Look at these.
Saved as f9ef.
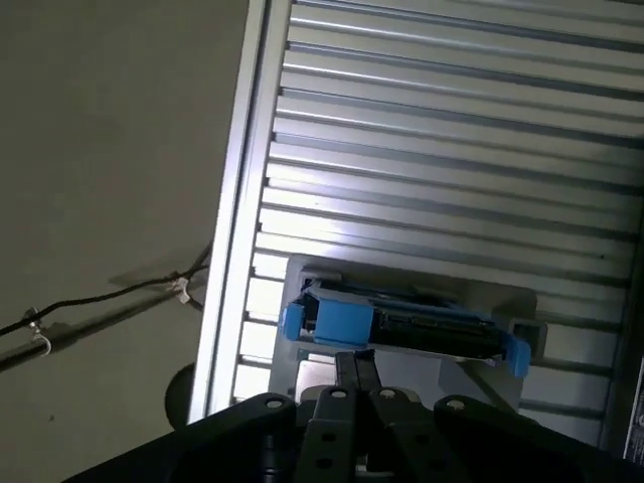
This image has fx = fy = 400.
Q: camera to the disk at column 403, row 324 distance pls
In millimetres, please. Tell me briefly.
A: Close to 203 mm.
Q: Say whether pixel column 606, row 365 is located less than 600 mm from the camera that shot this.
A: Yes.
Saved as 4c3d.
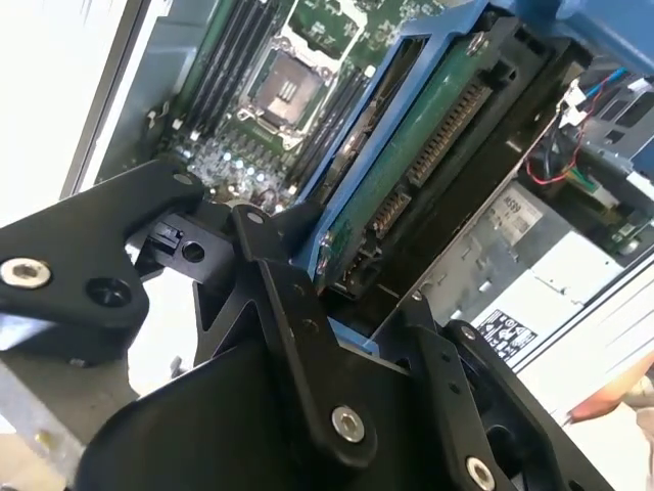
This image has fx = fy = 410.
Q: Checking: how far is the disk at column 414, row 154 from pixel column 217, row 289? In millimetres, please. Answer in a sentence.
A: It comes to 64 mm.
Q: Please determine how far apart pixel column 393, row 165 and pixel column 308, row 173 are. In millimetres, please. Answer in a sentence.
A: That's roughly 342 mm.
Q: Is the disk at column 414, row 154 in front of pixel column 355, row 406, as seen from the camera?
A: No.
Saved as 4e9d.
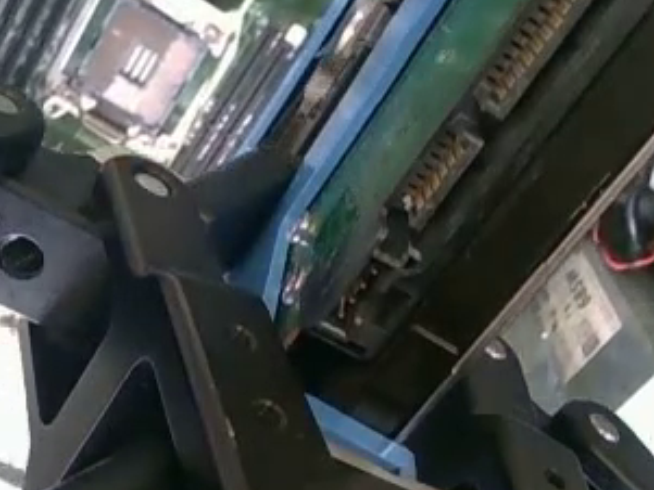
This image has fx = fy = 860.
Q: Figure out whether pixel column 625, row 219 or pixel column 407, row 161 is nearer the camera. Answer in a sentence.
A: Pretty sure it's pixel column 407, row 161.
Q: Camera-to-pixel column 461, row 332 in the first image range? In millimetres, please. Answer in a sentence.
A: Pixel column 461, row 332 in the first image sits about 203 mm away.
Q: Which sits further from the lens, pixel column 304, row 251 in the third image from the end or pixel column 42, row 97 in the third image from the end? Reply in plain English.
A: Pixel column 42, row 97 in the third image from the end, I'd say.
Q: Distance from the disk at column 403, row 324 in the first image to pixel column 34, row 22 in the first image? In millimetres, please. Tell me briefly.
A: Just about 1552 mm.
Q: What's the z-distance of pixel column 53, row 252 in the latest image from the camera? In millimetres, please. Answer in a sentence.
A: The camera is 100 mm from pixel column 53, row 252 in the latest image.
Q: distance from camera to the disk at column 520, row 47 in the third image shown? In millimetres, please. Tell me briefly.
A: 106 mm from the camera.
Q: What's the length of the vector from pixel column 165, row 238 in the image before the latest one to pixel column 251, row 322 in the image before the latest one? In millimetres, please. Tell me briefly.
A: Approximately 33 mm.
